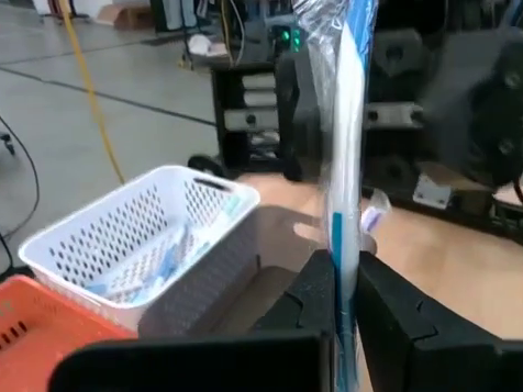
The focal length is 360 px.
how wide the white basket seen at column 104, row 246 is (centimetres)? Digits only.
18.7
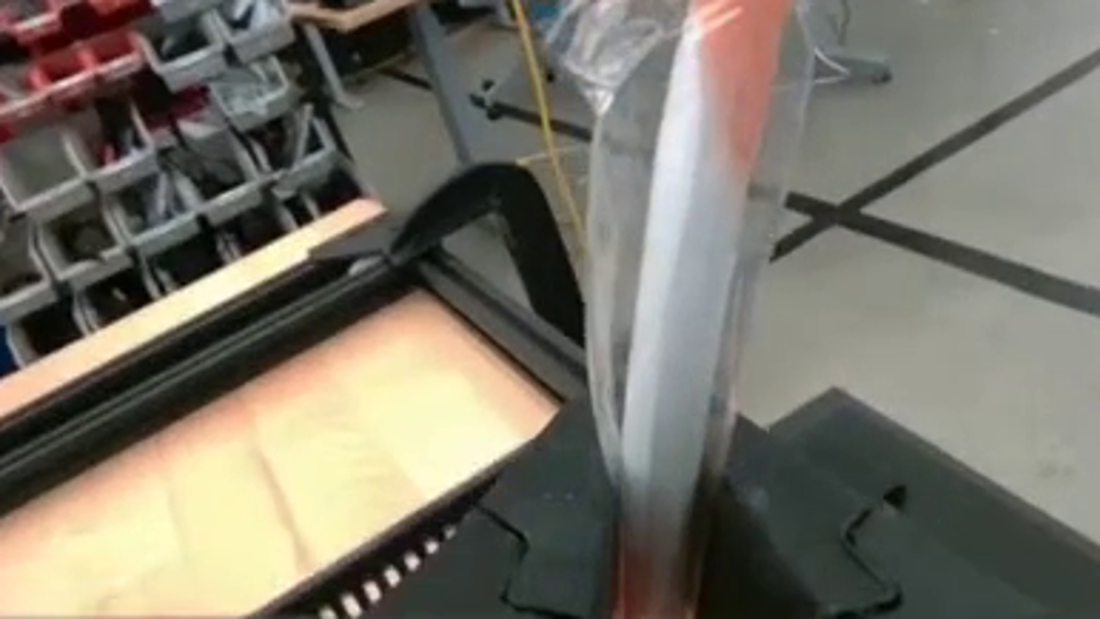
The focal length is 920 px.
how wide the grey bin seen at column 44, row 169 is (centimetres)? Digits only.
18.4
